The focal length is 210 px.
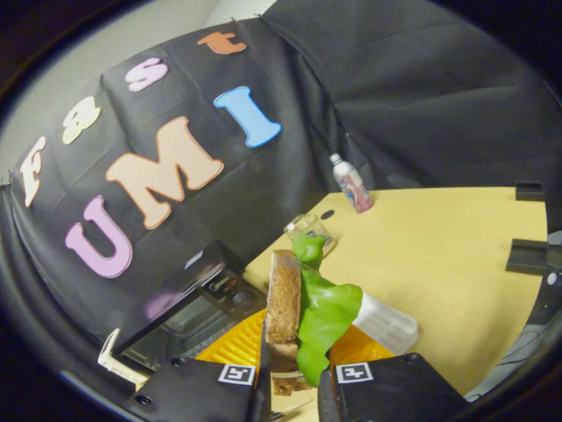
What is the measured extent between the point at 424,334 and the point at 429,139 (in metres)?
0.77

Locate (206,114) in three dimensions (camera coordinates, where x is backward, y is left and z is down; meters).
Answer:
(-0.699, 0.291, -0.429)

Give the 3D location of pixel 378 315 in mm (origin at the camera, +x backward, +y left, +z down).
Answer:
(-245, -141, 172)

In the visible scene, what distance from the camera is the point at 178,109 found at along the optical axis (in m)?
0.65

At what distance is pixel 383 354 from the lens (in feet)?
0.21

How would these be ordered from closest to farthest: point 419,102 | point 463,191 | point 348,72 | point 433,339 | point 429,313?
point 433,339
point 429,313
point 463,191
point 419,102
point 348,72

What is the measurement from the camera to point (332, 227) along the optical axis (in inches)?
23.53

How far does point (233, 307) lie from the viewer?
25.3 cm

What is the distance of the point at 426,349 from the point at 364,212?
18.03 inches

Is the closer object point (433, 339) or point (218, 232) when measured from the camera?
point (433, 339)

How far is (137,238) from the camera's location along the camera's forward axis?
2.070 feet

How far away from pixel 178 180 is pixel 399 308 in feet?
2.48

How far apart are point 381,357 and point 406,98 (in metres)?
0.85

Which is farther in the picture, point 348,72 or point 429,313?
point 348,72

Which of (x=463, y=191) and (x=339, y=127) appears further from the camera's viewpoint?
(x=339, y=127)

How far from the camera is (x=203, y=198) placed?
723 millimetres

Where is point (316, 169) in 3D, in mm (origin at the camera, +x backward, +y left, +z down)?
(-900, -155, -212)

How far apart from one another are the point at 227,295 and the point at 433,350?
0.28 metres

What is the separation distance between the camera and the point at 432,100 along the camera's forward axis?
1.569ft

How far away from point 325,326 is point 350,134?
3.414ft

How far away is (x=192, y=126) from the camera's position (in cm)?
68.2

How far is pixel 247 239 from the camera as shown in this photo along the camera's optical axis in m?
0.79

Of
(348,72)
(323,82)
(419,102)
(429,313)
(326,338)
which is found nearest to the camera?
(326,338)
